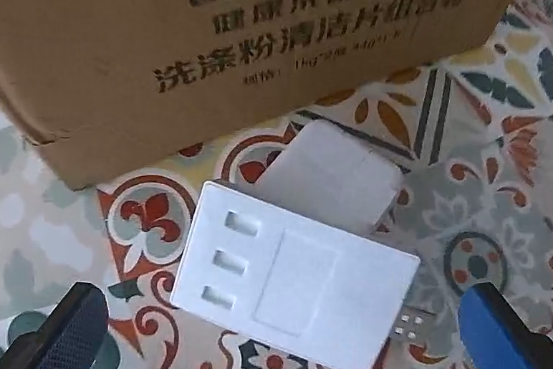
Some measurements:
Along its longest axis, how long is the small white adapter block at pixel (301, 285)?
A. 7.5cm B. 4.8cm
A
